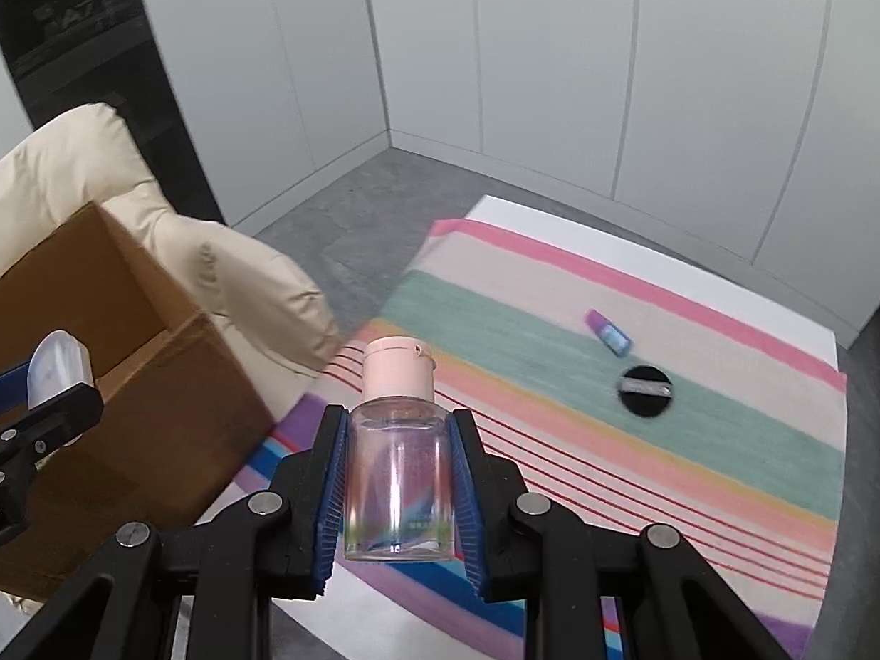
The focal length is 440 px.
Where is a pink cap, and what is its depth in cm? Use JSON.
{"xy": [396, 364], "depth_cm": 11.5}
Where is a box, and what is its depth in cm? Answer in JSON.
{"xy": [182, 419], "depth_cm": 28.8}
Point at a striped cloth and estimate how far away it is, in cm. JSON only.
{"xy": [744, 461], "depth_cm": 28.8}
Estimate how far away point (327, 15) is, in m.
1.165
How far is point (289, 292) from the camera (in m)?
0.438
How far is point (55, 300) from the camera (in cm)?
39.4
